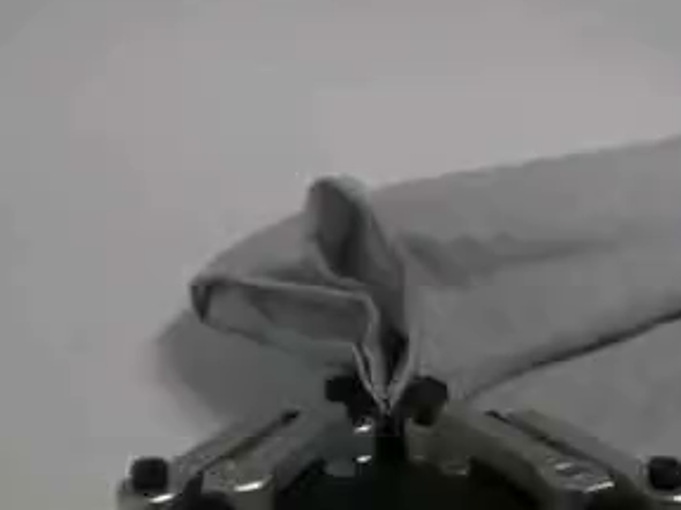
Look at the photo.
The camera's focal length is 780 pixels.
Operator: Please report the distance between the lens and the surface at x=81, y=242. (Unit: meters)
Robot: Looks like 0.273 m.
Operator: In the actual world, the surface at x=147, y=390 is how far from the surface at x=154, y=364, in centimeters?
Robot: 1.0 cm
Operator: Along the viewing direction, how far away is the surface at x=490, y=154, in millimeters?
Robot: The depth is 364 mm.
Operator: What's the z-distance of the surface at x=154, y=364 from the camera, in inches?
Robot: Looks like 9.3 in.
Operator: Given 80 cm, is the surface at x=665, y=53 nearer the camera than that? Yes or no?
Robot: Yes.
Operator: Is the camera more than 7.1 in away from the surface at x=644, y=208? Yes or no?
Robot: Yes.
